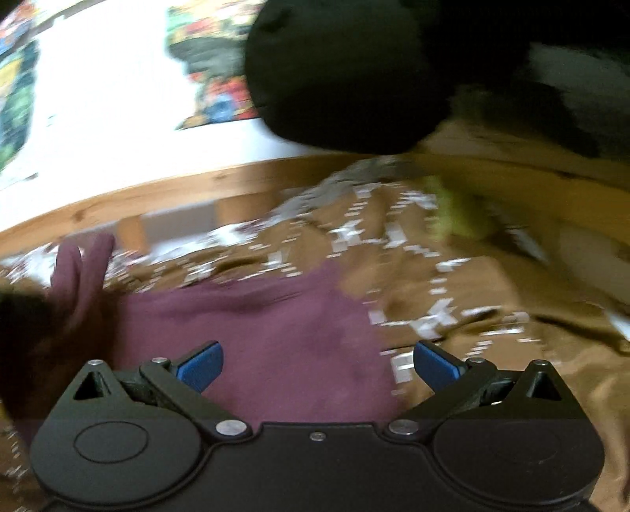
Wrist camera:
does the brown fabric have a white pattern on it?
yes, it does
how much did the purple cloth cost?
can't tell from the photo
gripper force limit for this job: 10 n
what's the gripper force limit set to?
10 n
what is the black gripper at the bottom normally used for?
grabbing and holding things
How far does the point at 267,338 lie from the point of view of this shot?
10 in
